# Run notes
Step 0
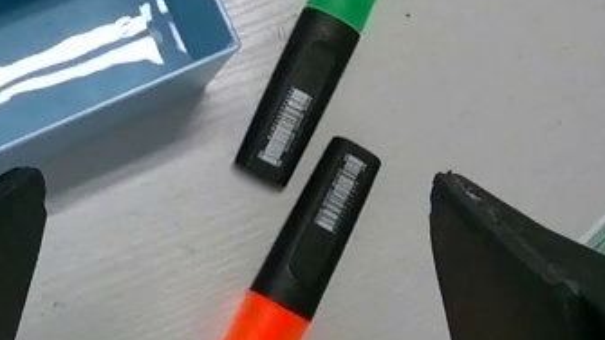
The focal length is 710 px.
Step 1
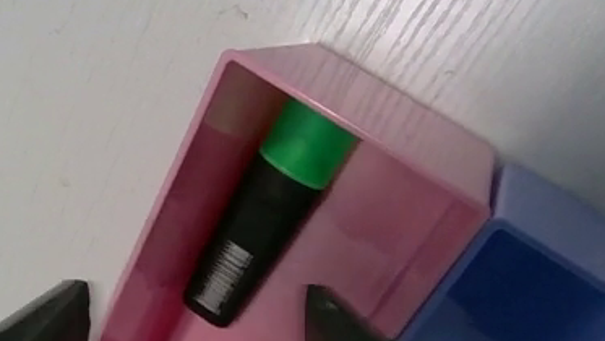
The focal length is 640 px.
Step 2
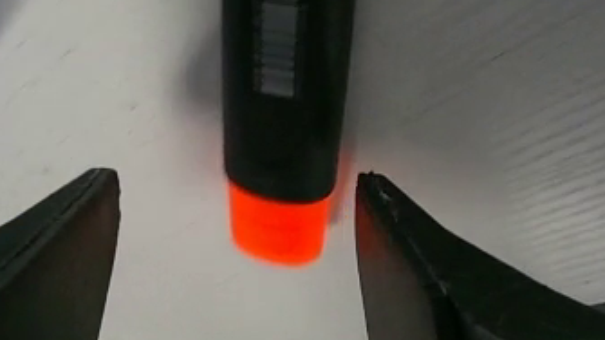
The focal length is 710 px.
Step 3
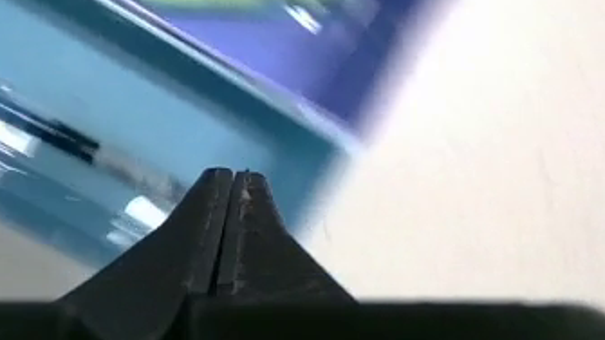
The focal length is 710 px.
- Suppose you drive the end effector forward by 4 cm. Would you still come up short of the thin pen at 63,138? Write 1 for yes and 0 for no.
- 1
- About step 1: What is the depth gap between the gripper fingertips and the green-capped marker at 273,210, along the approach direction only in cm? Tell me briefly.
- I'd say 6.4 cm.
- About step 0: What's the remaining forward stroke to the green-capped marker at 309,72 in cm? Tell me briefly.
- 11.5 cm from the fingertips.
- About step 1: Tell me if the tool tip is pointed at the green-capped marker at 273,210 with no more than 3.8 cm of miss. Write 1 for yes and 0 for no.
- 0
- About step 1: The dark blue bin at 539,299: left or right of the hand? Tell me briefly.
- Confirmed: right.
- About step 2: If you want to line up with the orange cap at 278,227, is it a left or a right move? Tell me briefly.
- I'd say right.
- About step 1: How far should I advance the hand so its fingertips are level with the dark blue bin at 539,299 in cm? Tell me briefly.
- About 3.3 cm, forward only.
